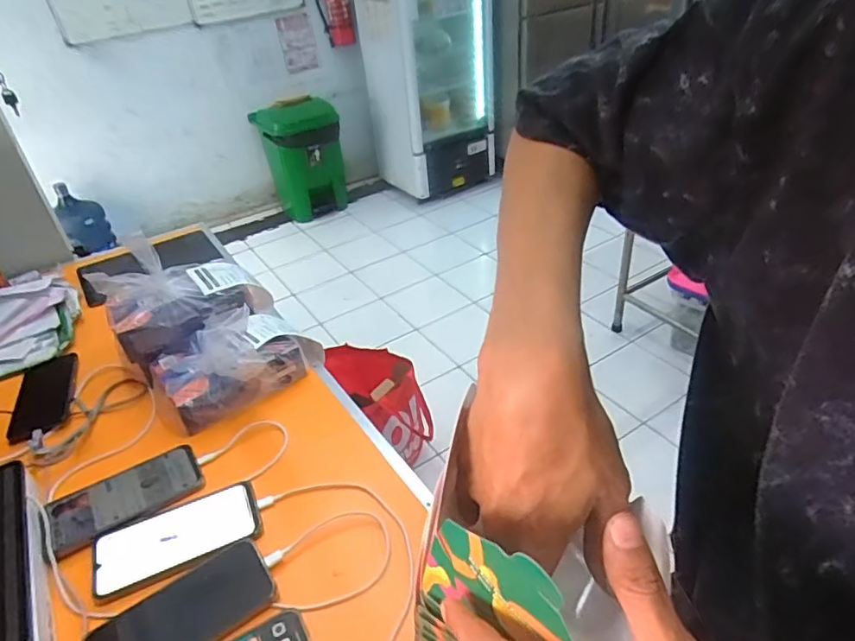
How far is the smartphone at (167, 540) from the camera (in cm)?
60.5
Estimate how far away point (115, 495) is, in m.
0.646
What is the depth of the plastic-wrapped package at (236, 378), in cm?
78.0
